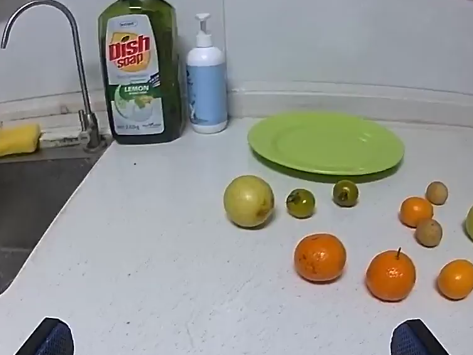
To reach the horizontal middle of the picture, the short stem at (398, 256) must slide left.
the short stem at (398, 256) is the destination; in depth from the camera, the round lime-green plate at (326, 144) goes closer
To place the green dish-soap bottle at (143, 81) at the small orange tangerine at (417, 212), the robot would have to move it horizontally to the right in the image.
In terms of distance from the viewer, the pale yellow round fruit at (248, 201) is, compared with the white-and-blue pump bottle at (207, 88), closer.
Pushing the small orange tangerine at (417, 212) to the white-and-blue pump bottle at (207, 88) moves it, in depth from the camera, farther
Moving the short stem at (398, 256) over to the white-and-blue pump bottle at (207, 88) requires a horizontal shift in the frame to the left.
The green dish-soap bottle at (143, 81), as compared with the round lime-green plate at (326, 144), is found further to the left in the image.
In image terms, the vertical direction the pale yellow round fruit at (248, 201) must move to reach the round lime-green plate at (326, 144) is up.
